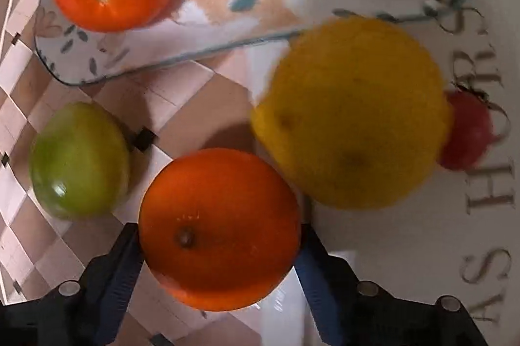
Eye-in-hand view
the on-screen vertical direction for getting the dark orange at pixel (220, 217) to the yellow lemon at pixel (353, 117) is up
Left/right direction to push the dark orange at pixel (220, 217) to the yellow lemon: right.
